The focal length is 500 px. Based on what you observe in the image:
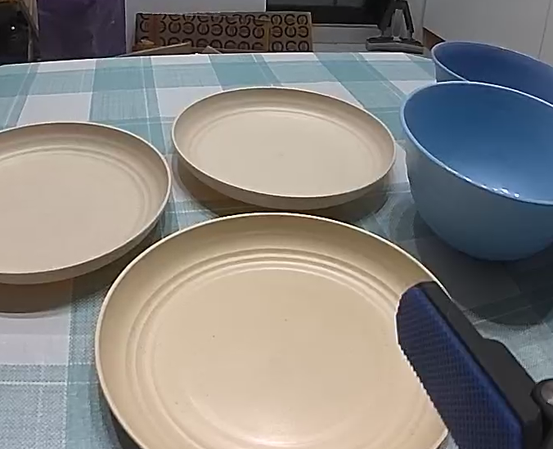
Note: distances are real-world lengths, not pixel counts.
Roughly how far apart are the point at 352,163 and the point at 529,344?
23.2 centimetres

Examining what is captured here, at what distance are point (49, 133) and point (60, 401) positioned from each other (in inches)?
10.31

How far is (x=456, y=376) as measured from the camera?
94 mm

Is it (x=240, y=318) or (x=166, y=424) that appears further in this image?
(x=240, y=318)

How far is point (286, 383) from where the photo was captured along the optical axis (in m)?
0.262

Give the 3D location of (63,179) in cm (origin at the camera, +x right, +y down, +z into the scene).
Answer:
(-17.2, -3.4, 38.1)

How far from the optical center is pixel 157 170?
37.7 cm

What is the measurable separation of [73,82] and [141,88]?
0.090m

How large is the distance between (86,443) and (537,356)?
26.9 cm

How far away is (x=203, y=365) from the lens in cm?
26.3

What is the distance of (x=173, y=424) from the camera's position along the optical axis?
0.230 m

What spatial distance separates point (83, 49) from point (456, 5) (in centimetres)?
159.9

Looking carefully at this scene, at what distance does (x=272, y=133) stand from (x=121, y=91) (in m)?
0.191

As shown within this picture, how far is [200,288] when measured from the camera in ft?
0.998

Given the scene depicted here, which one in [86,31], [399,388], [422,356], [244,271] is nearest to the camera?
[422,356]

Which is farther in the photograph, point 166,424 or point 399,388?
point 399,388

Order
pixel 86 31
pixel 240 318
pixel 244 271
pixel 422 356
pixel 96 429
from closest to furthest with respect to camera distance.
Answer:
pixel 422 356
pixel 96 429
pixel 240 318
pixel 244 271
pixel 86 31

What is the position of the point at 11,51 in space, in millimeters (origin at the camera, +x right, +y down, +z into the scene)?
(-625, -401, 1017)

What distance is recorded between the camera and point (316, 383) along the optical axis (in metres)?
0.264

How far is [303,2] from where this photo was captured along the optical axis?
2.008 metres

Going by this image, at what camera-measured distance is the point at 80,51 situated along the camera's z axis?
0.946 meters

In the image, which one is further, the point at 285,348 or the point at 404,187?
the point at 404,187

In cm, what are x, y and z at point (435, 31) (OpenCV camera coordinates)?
(74.6, -83.0, 207.1)
